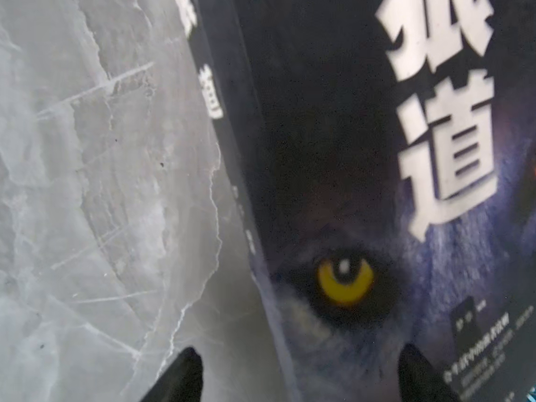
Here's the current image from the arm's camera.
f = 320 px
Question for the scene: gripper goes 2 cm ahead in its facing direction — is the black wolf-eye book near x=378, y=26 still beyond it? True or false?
true
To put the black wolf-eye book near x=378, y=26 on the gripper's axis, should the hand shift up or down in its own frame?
Shift up.
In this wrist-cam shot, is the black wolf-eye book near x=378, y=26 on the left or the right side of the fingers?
I'd say right.
